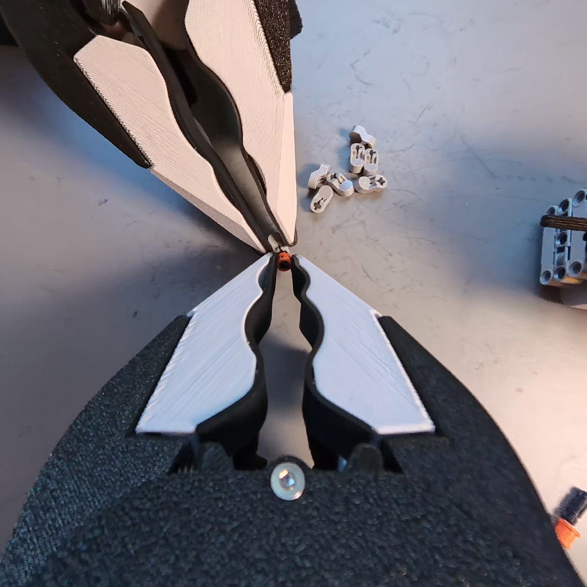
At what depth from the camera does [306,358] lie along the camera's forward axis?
0.501 feet

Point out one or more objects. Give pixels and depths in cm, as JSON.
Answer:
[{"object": "orange-black pin", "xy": [570, 515], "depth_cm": 13.1}, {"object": "grey connector", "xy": [274, 242], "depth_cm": 15.6}]

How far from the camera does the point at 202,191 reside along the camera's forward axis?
128mm

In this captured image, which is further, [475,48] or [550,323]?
[475,48]

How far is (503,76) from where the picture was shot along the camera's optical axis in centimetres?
16.9

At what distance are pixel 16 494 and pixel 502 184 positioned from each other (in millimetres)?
300

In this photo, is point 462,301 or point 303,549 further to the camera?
point 462,301

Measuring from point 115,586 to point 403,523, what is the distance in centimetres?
4.2

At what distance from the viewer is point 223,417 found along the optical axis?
0.217 ft

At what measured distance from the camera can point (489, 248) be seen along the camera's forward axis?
155 millimetres

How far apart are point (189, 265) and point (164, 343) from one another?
88 millimetres

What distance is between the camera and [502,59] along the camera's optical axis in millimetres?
171

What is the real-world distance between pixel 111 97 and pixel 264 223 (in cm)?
8.3

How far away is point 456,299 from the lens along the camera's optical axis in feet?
0.50

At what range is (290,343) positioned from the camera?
15.4 centimetres

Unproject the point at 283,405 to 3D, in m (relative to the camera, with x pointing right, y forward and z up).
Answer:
(-0.005, 0.150, -0.056)

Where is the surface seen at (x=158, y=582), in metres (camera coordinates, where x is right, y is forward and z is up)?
(-0.019, 0.041, -0.040)

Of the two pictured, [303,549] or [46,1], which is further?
[46,1]
